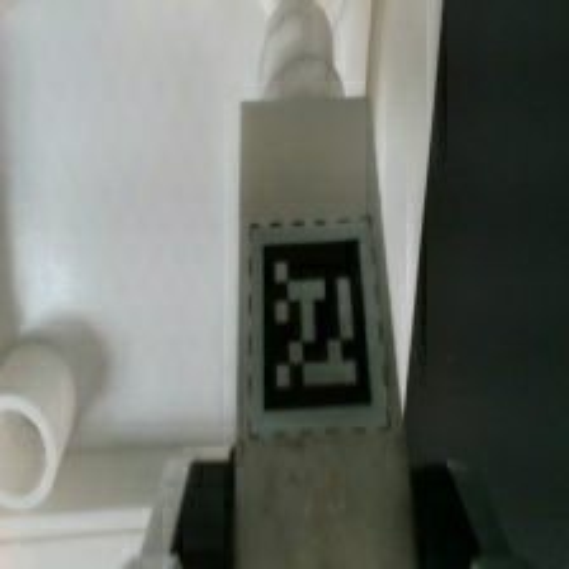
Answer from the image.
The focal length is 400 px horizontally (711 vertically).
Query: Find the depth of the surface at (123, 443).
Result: 7.7 inches
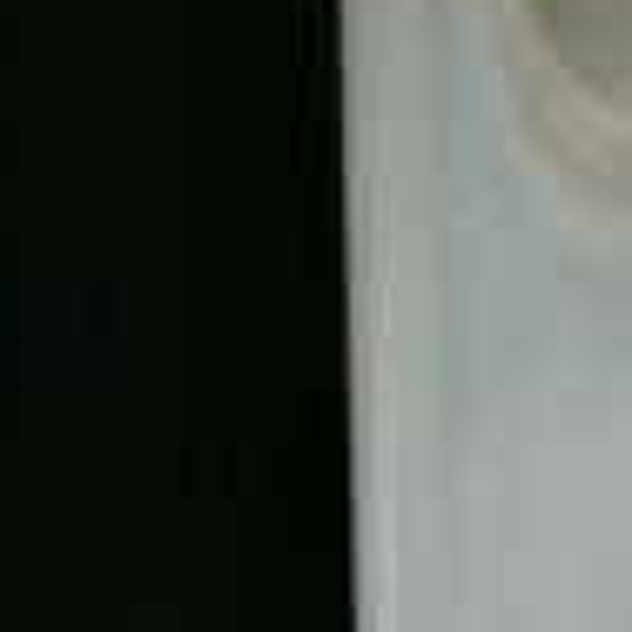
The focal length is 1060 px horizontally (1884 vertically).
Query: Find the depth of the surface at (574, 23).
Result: 4.5 inches
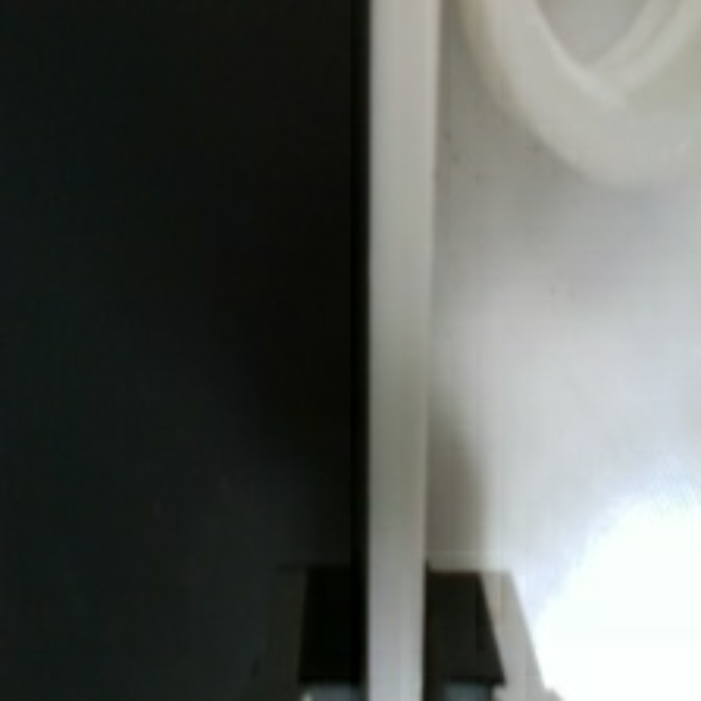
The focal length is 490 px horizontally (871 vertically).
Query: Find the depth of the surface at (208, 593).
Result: 4.1 inches
